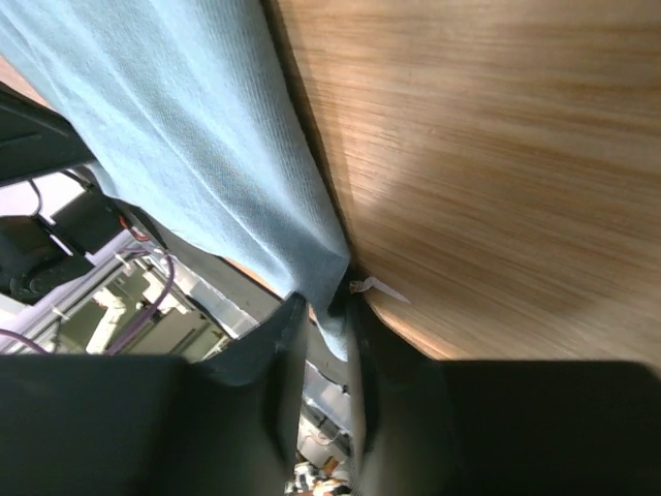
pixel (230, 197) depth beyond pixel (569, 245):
5.9 centimeters
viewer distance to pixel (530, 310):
8.6 centimeters
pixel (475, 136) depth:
6.2 centimeters
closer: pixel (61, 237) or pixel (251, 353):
Pixel (251, 353)
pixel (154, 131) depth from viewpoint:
13.5 centimeters
